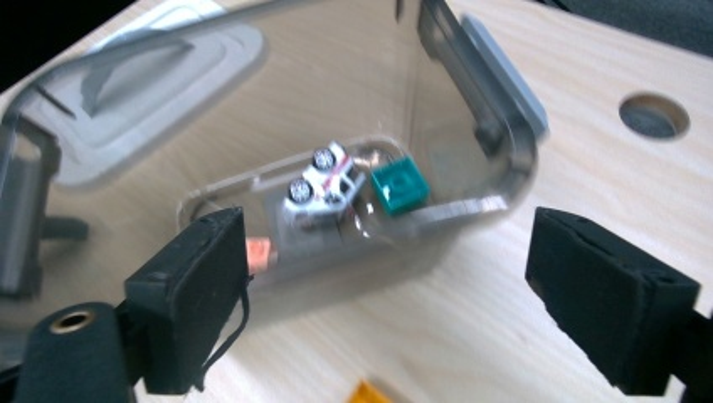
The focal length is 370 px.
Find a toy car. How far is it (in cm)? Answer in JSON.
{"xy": [323, 193], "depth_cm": 24.9}
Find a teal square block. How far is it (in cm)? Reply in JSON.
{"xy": [399, 183], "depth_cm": 26.9}
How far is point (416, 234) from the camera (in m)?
0.133
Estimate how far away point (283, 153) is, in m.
0.317
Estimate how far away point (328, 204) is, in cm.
25.0
